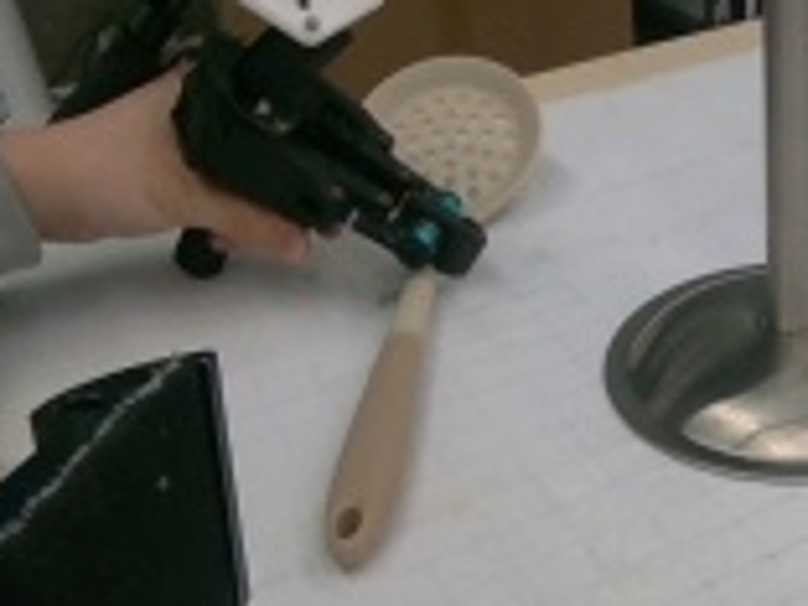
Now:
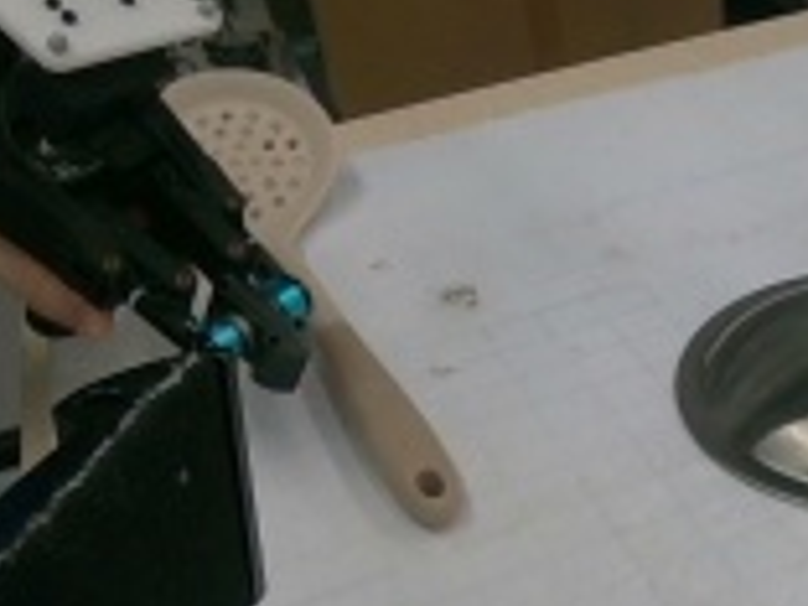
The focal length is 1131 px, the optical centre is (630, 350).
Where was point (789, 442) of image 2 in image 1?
[714, 420]
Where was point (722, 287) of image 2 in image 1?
[643, 283]
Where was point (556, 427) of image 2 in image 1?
[493, 416]
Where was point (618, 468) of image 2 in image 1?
[554, 450]
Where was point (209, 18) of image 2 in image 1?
moved
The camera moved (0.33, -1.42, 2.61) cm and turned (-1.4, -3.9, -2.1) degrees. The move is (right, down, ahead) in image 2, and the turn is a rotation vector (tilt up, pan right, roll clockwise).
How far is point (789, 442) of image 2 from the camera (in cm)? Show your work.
Match in image 1: (714, 420)
Lens distortion: small
Corrected for the turn = (714, 420) rotated by (1.4, 3.9, 2.1) degrees = (790, 397)
Shift in y = 397 - 442 = -45 px
Pixels from centre = 397 - 350 = 47 px
Depth = (focal length × move down - pixels from centre × move ahead) / shift = (1131 × (-1.42) - 47 × 2.61) / (-45) = (-1606.02 - 122.67) / (-45) = -1728.69 / (-45) = 38.4 cm
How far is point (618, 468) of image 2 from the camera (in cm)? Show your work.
Match in image 1: (554, 450)
Lens distortion: small
Corrected for the turn = (554, 450) rotated by (1.4, 3.9, 2.1) degrees = (628, 421)
Shift in y = 421 - 468 = -47 px
Pixels from centre = 421 - 350 = 71 px
Depth = (focal length × move down - pixels from centre × move ahead) / shift = (1131 × (-1.42) - 71 × 2.61) / (-47) = (-1606.02 - 185.31) / (-47) = -1791.33 / (-47) = 38.1 cm
